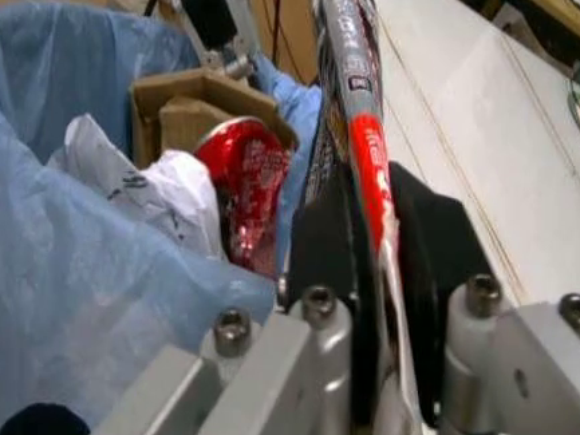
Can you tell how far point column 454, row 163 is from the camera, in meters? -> ~0.543 m
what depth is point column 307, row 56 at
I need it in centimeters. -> ~193.7 cm
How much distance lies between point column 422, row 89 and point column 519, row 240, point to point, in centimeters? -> ~20.3 cm
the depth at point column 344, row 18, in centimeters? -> ~13.9 cm
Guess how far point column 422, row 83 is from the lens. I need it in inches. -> ~23.9 in
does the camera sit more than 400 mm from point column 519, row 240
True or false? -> true
